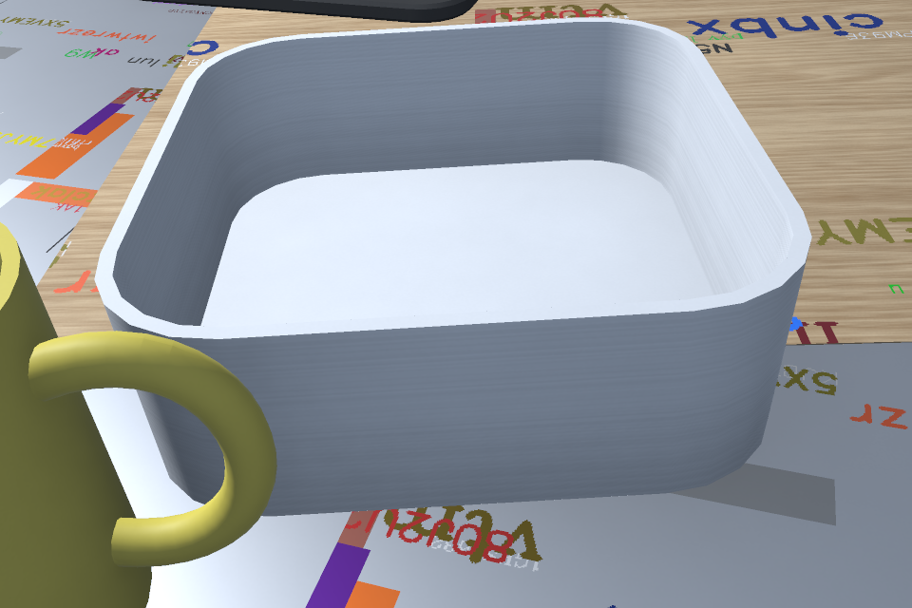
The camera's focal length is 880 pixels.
The depth of the bin at (465,225) is thirty-one centimetres.
The depth of the spot at (800,503) is twenty-one centimetres.
The depth of the mug at (73,472) is seventeen centimetres.
The depth of the spot at (446,463) is twenty-one centimetres.
The depth of the spot at (55,37) is forty-eight centimetres.
